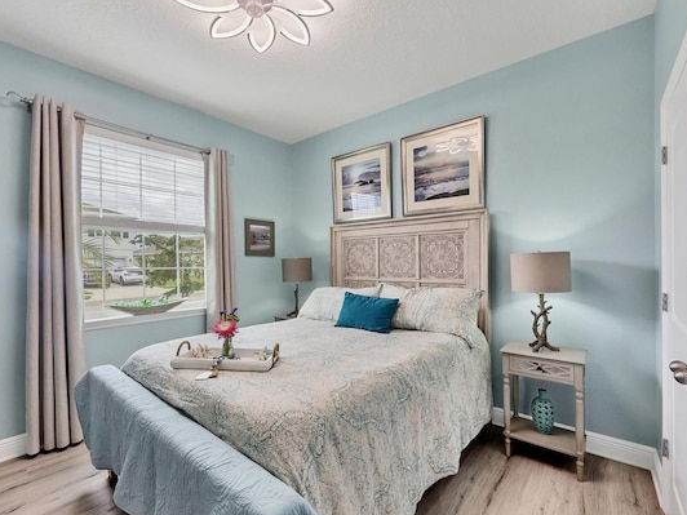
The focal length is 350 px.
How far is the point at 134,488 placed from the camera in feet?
4.58

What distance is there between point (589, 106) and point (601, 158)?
0.36 meters

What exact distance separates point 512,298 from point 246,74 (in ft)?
8.87

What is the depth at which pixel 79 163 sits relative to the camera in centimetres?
251

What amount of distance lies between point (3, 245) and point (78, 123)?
40.2 inches

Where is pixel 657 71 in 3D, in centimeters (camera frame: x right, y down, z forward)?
(177, -105, 210)

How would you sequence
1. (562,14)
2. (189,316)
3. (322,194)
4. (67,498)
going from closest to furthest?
(67,498), (562,14), (189,316), (322,194)

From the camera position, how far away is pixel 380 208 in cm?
348

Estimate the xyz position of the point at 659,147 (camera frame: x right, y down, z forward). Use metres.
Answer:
(1.71, -0.59, 2.00)

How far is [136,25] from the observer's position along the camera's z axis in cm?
210

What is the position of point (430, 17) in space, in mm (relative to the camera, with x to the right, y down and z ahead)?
(523, -1458, 2173)

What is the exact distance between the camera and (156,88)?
2.89 m

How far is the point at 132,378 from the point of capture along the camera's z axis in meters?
1.84

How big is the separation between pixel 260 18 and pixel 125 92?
1574 millimetres

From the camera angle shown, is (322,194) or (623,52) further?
(322,194)

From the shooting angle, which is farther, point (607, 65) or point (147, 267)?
point (147, 267)

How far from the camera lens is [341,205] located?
3.81 metres

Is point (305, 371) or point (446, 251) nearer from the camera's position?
point (305, 371)

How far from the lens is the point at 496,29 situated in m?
2.32

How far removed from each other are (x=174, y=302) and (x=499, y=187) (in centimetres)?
299

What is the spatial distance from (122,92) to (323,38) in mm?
1786

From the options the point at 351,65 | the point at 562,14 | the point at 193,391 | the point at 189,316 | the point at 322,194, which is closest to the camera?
the point at 193,391

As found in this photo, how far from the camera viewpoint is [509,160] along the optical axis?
2.75 metres
